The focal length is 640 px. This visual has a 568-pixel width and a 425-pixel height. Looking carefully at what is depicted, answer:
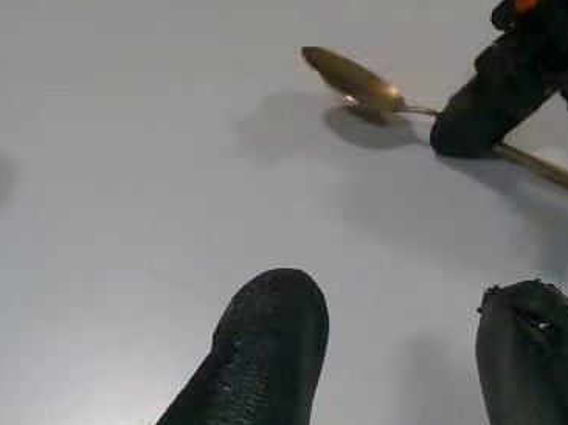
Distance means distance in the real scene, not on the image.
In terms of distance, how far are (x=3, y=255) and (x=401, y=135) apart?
0.636 feet

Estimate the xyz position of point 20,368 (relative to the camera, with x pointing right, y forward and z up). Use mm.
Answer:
(-93, 233, -56)

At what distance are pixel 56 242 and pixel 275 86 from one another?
154 millimetres

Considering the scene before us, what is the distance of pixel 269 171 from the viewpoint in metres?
0.312

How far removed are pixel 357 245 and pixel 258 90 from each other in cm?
13.7

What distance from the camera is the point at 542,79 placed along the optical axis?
10.23 inches

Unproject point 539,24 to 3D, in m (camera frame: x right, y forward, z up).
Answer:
(0.100, 0.245, 0.074)

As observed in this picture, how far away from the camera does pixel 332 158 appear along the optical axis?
31.7 cm

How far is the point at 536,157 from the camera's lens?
30.4 centimetres

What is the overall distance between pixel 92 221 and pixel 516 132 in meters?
0.215

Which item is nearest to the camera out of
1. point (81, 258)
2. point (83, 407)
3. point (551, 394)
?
point (551, 394)

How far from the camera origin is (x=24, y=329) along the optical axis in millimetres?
246

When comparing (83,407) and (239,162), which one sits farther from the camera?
(239,162)

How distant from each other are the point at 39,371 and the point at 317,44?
0.868ft

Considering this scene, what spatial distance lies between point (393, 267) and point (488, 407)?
0.550ft

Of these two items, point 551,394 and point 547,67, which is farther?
point 547,67

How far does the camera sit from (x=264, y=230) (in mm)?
280

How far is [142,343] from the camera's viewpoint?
238 millimetres

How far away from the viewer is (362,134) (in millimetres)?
332

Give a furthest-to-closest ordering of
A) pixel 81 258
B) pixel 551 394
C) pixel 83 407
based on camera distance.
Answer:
pixel 81 258
pixel 83 407
pixel 551 394

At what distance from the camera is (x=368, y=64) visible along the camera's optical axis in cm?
38.6

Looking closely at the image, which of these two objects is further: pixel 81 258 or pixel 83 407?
pixel 81 258

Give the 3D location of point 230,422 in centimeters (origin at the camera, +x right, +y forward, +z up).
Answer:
(-0.5, 6.4, -2.1)
